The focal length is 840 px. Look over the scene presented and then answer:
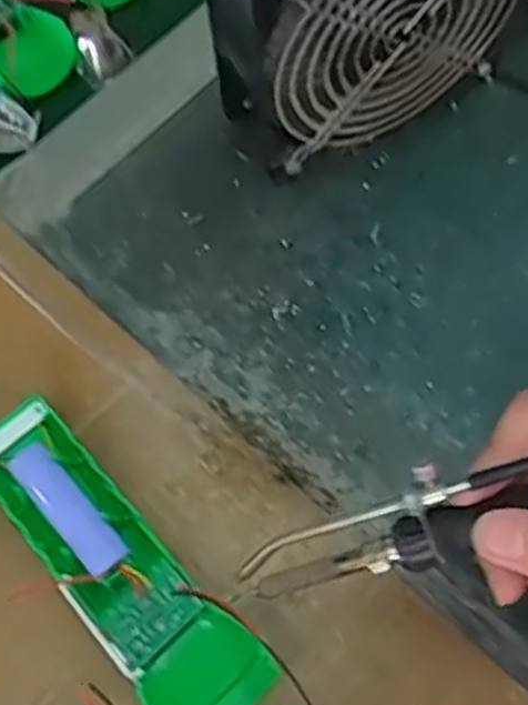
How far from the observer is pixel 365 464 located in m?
0.386

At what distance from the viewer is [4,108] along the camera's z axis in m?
0.431

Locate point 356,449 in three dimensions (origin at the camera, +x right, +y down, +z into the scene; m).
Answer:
(0.043, 0.044, 0.390)

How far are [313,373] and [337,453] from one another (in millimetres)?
40

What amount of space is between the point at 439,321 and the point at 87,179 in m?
0.196

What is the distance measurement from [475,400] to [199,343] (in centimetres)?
13.4

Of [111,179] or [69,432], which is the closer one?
[69,432]

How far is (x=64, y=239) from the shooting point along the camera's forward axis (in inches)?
16.87

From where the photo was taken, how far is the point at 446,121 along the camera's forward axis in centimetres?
44.5

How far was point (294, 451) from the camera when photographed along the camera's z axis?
391 millimetres

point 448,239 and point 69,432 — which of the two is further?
point 448,239

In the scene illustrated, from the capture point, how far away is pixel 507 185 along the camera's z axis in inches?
16.92

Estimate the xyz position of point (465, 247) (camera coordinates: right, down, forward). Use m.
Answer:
(0.101, -0.053, 0.422)

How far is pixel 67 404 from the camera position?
395 millimetres

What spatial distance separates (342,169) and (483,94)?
88mm

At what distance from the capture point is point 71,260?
42.5cm

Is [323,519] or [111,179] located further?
[111,179]

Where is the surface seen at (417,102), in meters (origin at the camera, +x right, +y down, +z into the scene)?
(0.079, -0.128, 0.428)

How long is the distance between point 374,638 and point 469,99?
0.913ft

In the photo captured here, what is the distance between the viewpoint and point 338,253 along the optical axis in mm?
424

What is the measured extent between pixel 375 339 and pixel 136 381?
11.6 centimetres
